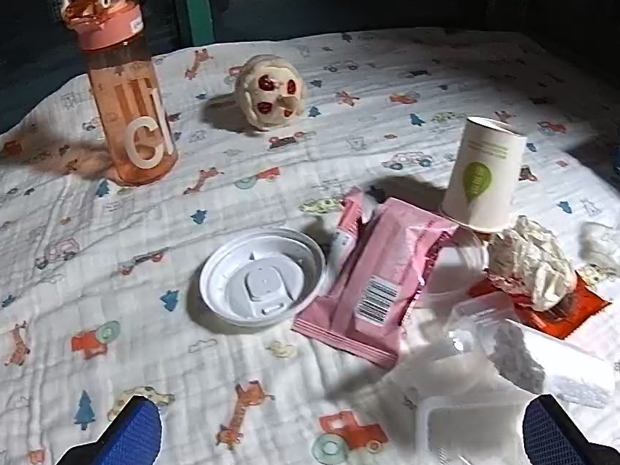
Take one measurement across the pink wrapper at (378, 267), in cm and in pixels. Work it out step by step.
Real span ≈ 12.0 cm
Edges: (341, 349), (408, 204)
Span in the image = √((408 − 341)² + (349 − 204)²) = 160 px
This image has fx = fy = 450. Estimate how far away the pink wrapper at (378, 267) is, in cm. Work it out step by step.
Depth = focal length × real span / span in the image = 450 × 12.0 / 160 = 33.8 cm
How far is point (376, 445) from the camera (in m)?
0.258
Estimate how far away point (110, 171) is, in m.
0.472
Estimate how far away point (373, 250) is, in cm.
31.8
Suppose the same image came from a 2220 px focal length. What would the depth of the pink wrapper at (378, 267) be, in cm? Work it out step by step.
Depth = focal length × real span / span in the image = 2220 × 12.0 / 160 = 166.5 cm
